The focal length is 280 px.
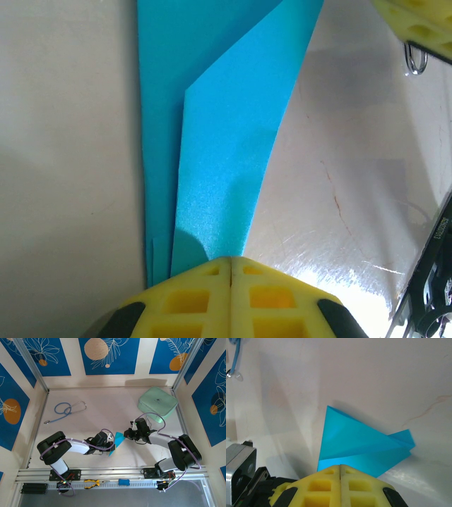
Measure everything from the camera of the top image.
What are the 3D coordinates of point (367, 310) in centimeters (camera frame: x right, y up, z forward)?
(9.3, -9.4, 18.1)

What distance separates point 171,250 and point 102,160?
32 millimetres

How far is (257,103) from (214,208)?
4.1cm

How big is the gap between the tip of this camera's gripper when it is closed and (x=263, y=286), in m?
0.025

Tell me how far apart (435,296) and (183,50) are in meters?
0.343

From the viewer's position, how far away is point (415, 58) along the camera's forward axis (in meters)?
0.235

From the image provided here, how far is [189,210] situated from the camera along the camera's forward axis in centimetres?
8.4

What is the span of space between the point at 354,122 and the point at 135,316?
15.5 cm

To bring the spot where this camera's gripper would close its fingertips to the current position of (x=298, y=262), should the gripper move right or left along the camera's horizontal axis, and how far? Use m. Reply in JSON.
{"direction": "right", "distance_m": 0.032}

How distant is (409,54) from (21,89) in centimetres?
26.9

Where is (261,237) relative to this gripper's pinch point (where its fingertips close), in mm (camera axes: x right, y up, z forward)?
(12, 7, 17)

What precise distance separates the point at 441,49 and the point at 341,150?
0.218 ft

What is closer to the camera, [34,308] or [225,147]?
[34,308]

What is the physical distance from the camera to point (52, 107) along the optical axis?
0.062 metres

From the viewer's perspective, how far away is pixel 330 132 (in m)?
0.145

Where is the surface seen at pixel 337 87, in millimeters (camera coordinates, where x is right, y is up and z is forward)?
(60, 44, 150)

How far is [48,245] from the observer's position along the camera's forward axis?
0.204ft

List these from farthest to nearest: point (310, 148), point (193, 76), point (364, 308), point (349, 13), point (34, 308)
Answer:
point (364, 308) > point (349, 13) > point (310, 148) > point (193, 76) > point (34, 308)

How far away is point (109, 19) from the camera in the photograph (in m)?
0.070

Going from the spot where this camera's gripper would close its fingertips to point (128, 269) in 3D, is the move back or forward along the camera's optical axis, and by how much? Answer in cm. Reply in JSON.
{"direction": "back", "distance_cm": 1.9}

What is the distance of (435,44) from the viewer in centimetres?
9.6

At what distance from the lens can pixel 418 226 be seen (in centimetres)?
25.6

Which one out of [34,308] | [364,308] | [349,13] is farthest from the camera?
[364,308]

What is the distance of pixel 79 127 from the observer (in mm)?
66

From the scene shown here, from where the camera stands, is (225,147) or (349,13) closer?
(225,147)

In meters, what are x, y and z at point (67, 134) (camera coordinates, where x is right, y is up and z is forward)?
(-0.037, 0.008, 0.064)

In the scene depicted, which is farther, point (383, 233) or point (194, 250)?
point (383, 233)
